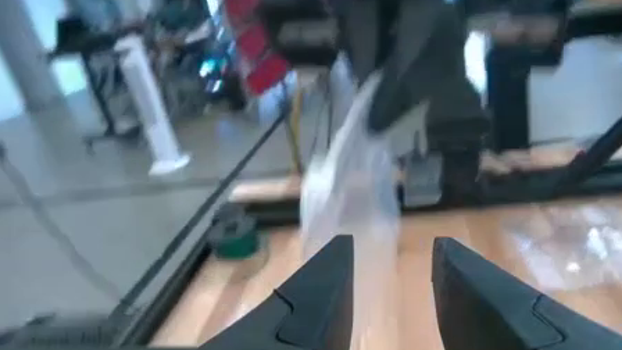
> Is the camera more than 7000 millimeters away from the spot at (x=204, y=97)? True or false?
False.
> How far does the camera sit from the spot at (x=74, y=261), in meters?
2.467 meters.
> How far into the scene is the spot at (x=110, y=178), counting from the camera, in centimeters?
365.0 centimeters.
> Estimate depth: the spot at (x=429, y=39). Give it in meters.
0.238 meters.
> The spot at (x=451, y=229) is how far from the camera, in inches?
22.7 inches.
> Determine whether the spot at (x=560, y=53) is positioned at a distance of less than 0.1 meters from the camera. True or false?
False.
